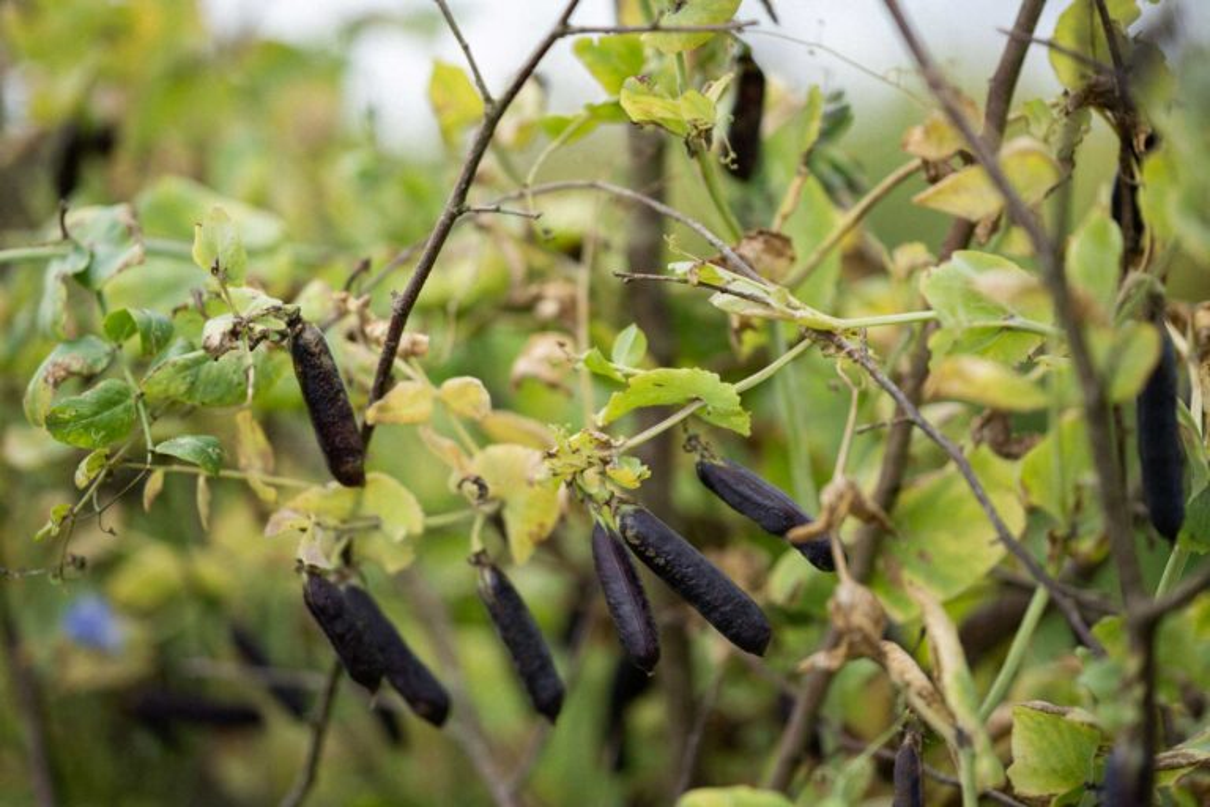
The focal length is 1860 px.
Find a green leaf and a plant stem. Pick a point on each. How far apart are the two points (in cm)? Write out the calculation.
Green leaf: at (947, 531), depth ≈ 73.3 cm
Plant stem: at (1015, 653), depth ≈ 67.0 cm
Difference across the image ≈ 4.1 cm
Depth difference = 73.3 - 67.0 = 6.3 cm
Total distance = sqrt(difference across the image^2 + depth difference^2) = sqrt(4.1^2 + 6.3^2) = 7.5 cm
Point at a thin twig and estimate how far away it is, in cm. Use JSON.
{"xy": [653, 205], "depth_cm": 66.7}
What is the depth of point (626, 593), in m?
0.620
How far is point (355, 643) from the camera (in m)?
0.656
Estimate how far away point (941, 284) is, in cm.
61.9
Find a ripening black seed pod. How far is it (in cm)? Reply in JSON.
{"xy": [1161, 445], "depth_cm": 59.1}
